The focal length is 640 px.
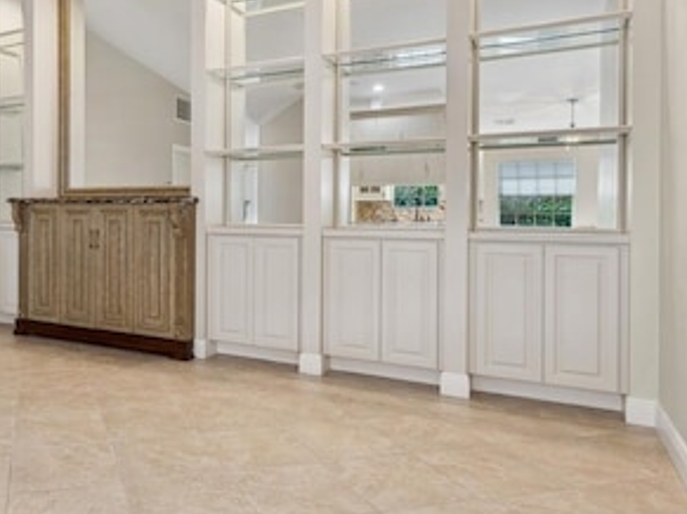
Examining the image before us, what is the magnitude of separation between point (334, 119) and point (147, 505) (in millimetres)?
3016

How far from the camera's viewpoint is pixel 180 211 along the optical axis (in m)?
4.62

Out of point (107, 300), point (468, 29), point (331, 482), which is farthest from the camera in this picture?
point (107, 300)

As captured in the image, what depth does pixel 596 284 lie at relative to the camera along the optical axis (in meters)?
3.95

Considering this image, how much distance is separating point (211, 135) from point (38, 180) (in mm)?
1884

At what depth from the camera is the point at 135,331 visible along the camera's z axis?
15.7ft

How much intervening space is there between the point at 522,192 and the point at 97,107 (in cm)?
363

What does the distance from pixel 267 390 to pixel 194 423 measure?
30.1 inches

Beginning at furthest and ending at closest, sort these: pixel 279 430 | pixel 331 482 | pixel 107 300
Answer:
pixel 107 300 → pixel 279 430 → pixel 331 482

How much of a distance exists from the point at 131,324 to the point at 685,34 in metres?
3.80

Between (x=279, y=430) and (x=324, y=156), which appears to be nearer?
(x=279, y=430)

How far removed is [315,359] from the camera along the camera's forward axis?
4497 mm

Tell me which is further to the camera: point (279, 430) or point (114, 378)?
point (114, 378)

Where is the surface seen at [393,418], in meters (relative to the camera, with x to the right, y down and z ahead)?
(0.21, 0.86, 3.69)

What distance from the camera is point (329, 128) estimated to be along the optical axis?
14.8ft

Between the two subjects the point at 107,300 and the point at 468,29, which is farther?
the point at 107,300

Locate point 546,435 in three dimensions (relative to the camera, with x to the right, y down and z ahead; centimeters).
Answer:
(93, 87, 361)

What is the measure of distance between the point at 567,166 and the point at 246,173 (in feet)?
7.29

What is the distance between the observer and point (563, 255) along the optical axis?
399 cm

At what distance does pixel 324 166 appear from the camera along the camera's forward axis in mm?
4474

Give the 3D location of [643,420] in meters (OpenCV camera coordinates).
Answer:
(1.45, 0.82, 3.87)

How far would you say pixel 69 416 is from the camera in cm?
329

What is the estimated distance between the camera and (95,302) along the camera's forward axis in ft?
16.1
